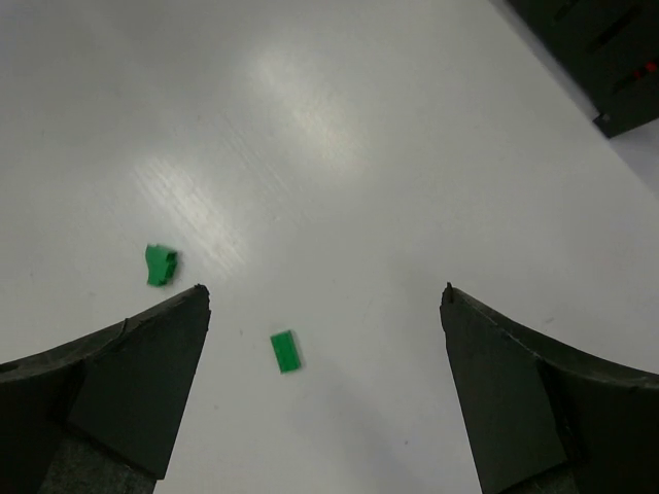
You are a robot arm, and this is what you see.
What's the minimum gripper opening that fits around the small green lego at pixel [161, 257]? 23 mm
